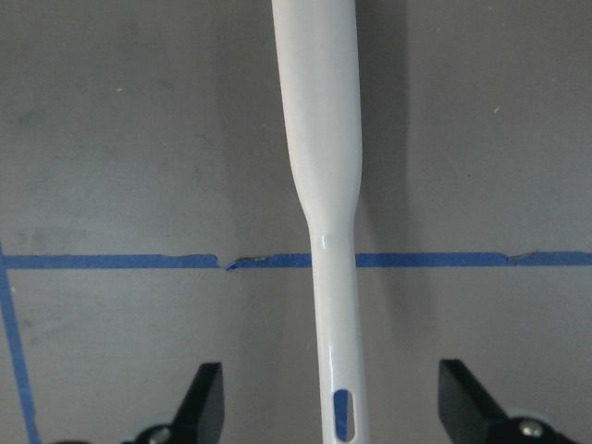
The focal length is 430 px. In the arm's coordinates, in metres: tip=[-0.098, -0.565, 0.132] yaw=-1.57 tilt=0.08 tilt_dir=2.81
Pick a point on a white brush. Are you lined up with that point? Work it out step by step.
White brush: at (315, 30)
Spot straight below the gripper: (324, 309)
Offset right in the image: about -0.003 m
Offset up in the image: about 0.139 m
Image right, in the arm's axes = (cos(yaw), sin(yaw)) = (cos(-1.57), sin(-1.57)) = (0.001, -1.000)
Image up, in the arm's axes = (-sin(yaw), cos(yaw)) = (1.000, 0.001)
Move = offset right * image right + offset up * image up = -0.003 * (0.001, -1.000) + 0.139 * (1.000, 0.001) = (0.139, 0.003) m
Goal = tip + move = (-0.098, -0.565) + (0.139, 0.003) = (0.041, -0.562) m
Length of the move = sqrt(0.139^2 + 0.003^2) = 0.139 m
Lined up (within 0.02 m)? 0.139 >= 0.02, so no
